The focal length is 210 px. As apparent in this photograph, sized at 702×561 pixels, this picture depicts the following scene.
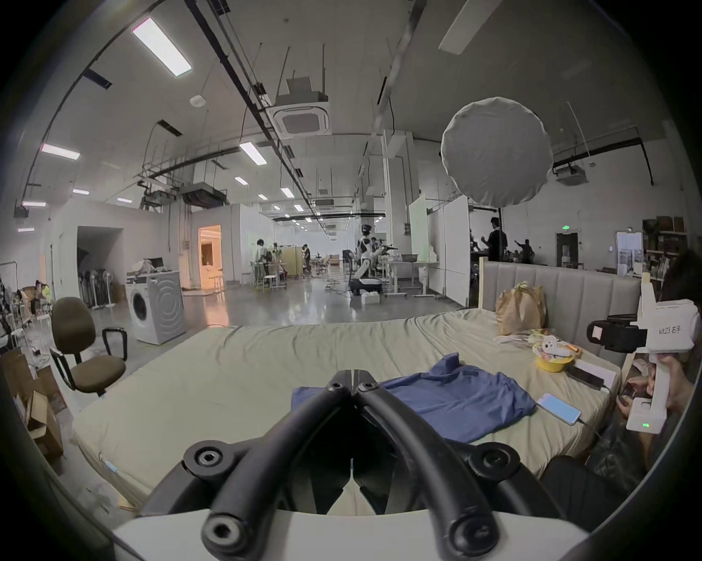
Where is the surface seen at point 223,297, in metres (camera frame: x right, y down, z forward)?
(-3.439, 0.428, 4.955)

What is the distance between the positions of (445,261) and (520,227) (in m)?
5.614

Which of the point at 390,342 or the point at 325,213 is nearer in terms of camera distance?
the point at 390,342

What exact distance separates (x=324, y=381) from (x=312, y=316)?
8.765 ft

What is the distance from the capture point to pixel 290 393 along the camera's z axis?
0.579 meters

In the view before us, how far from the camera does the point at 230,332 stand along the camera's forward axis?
1.099 m

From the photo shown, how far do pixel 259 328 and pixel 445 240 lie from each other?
3515 millimetres

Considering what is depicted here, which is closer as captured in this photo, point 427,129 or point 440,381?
point 440,381

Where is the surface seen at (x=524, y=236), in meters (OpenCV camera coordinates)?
(6.574, -1.708, 6.008)

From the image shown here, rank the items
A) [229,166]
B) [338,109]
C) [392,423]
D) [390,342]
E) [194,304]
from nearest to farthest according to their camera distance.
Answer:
[392,423] < [390,342] < [194,304] < [338,109] < [229,166]

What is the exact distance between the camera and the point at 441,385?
568 millimetres

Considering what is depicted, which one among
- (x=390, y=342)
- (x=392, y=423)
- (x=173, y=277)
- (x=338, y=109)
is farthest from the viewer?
(x=338, y=109)

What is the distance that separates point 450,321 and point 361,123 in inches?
262.93

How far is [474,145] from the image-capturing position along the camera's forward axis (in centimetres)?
103.5

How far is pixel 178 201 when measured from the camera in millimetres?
5449

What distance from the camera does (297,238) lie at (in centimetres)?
769.7

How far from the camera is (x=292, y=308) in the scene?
3.816 m

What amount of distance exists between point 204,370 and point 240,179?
8.224m

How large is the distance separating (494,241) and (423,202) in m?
1.710

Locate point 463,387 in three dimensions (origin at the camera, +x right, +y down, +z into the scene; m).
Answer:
(0.354, 0.336, 0.542)

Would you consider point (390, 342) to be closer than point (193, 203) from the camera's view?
Yes

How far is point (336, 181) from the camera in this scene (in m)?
8.283

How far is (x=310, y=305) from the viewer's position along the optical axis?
4011 mm
